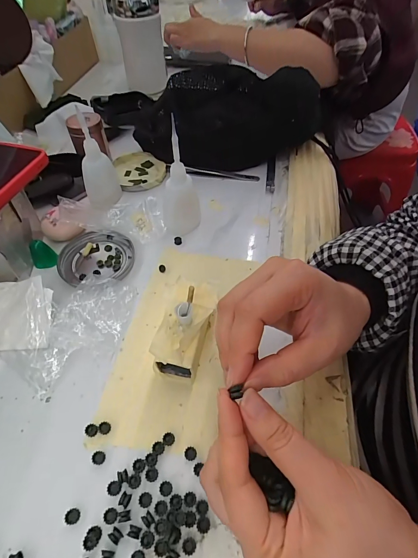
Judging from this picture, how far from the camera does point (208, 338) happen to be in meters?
0.28

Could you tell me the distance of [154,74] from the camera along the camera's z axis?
0.66 metres

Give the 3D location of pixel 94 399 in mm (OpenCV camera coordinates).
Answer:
(-94, 98, 253)

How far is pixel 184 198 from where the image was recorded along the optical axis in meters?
0.34

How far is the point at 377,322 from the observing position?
254 mm

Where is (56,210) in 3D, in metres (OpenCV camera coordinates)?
(-0.175, -0.079, 0.355)

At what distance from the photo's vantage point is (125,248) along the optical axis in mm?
354

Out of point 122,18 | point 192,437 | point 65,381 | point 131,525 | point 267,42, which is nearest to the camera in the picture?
point 131,525

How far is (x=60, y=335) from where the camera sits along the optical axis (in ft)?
0.89

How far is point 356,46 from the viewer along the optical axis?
0.49 meters

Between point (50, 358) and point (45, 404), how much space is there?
1.44 inches

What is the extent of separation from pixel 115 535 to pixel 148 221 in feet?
0.95

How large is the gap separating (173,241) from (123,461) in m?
0.22

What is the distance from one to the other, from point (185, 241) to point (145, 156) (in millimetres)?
178

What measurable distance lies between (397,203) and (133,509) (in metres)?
1.23

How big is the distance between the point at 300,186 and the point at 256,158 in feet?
0.25

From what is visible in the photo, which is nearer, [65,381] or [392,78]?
[65,381]

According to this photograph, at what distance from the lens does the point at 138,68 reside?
2.077ft

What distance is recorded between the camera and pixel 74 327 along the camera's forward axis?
278 mm

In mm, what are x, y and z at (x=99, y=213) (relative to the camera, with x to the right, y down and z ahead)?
(-131, -78, 370)

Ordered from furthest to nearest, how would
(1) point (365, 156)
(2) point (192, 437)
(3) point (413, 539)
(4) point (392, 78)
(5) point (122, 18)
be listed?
(1) point (365, 156) → (4) point (392, 78) → (5) point (122, 18) → (2) point (192, 437) → (3) point (413, 539)

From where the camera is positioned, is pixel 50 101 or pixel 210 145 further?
pixel 50 101

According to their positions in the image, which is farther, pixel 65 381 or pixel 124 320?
pixel 124 320
